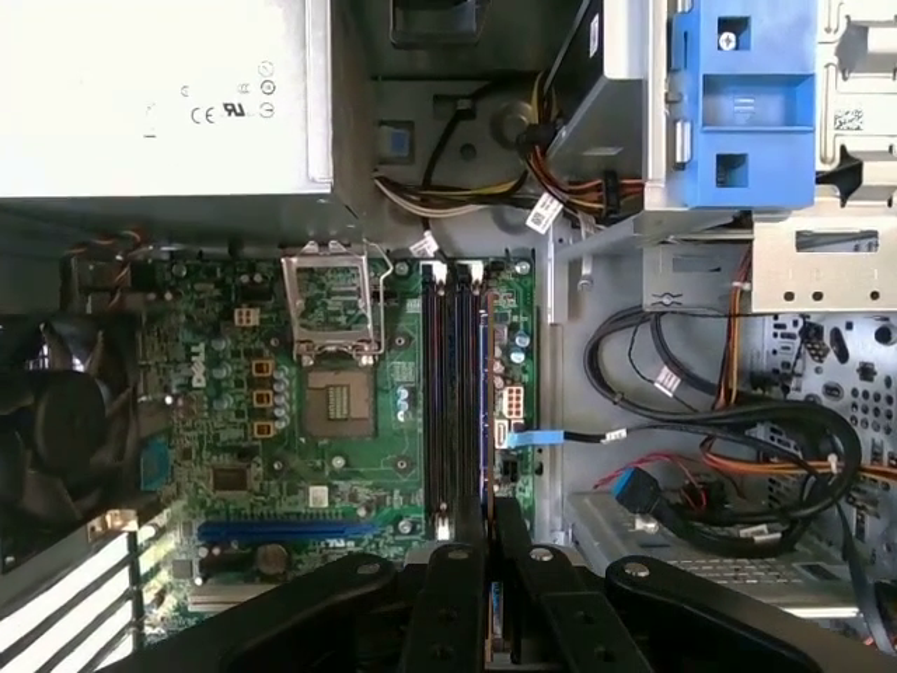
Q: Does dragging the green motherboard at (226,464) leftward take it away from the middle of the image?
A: yes
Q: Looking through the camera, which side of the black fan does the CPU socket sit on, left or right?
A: right
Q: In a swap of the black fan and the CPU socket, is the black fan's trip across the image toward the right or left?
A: right
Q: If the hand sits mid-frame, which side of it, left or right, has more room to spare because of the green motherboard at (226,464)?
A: right
